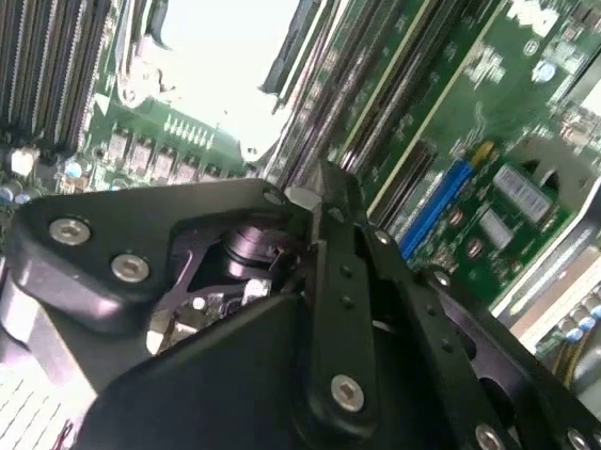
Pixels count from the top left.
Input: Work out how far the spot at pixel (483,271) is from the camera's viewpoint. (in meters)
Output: The spot at pixel (483,271) has a depth from the camera of 0.147 m.
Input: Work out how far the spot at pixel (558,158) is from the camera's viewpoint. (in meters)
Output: The spot at pixel (558,158) has a depth from the camera of 0.138 m.
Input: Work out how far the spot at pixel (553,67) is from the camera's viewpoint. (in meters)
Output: The spot at pixel (553,67) has a depth from the camera of 0.163 m.
